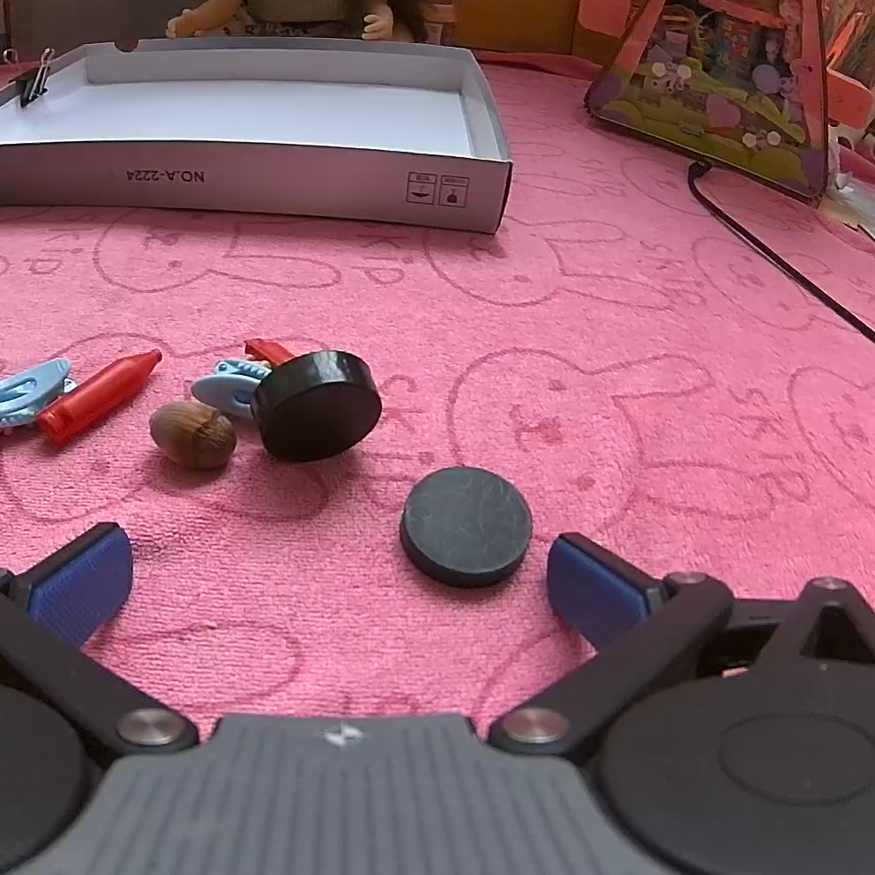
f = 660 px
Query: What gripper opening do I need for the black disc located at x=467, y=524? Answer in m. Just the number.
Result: 0.034
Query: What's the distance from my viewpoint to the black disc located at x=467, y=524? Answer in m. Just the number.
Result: 0.161
